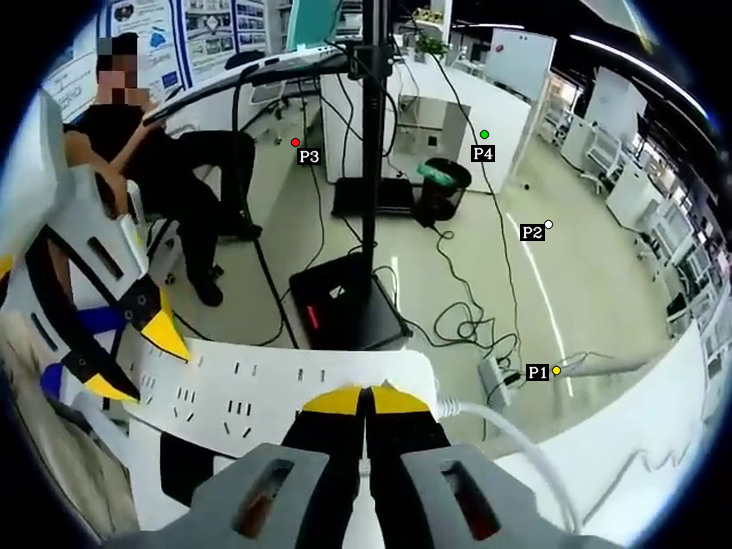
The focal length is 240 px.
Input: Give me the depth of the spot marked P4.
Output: approx. 113 centimeters
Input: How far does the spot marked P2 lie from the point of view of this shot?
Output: approx. 138 centimeters
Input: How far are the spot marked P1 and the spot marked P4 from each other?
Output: approx. 134 centimeters
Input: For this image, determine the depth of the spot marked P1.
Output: approx. 80 centimeters
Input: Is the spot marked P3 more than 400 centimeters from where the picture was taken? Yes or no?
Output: no
